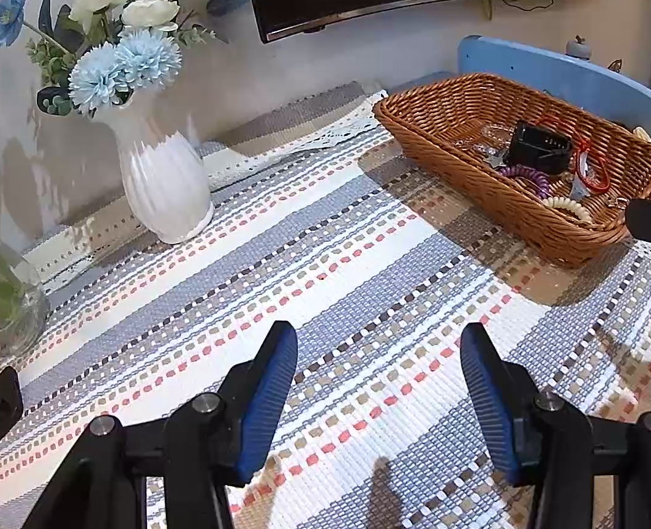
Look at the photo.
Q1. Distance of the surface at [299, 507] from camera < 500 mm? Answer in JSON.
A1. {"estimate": true}

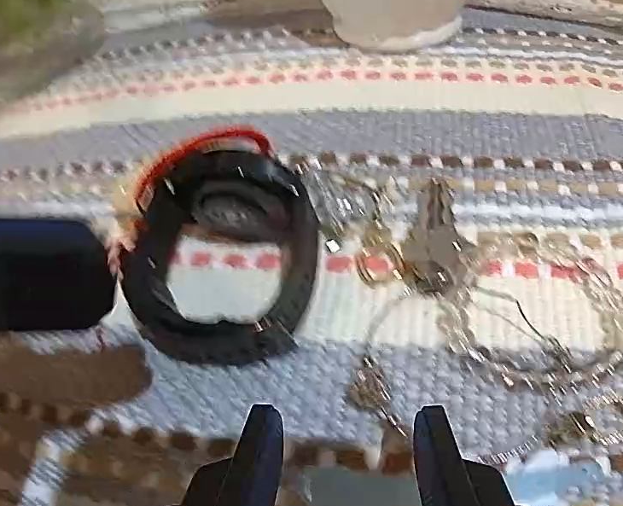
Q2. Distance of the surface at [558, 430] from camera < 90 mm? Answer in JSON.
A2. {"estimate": false}

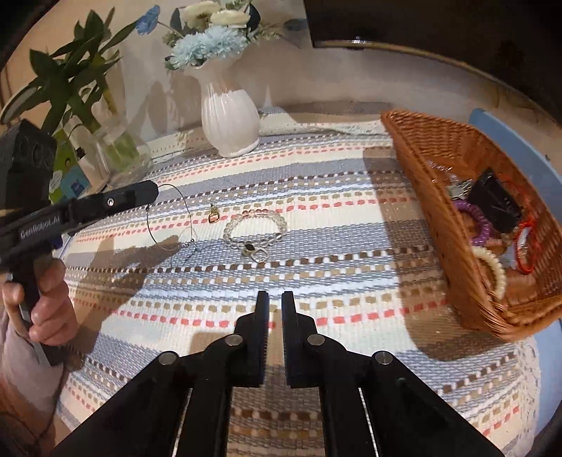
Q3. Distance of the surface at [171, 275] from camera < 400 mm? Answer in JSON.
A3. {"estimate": true}

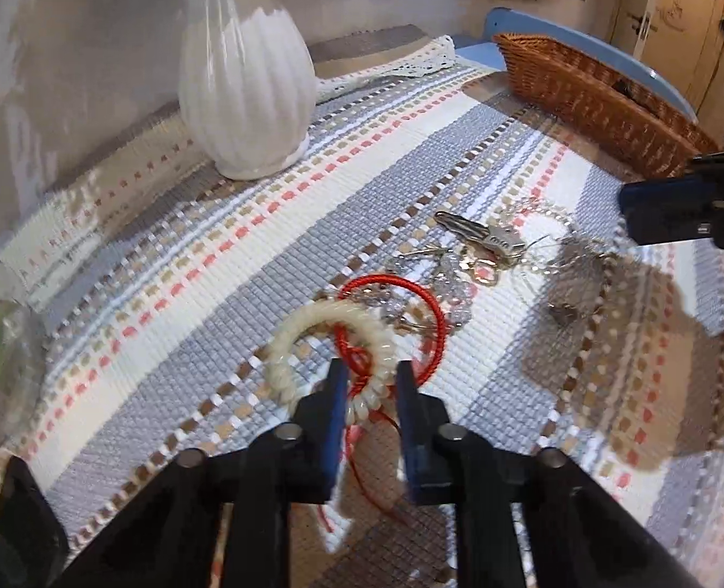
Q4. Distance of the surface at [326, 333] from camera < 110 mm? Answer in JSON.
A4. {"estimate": false}

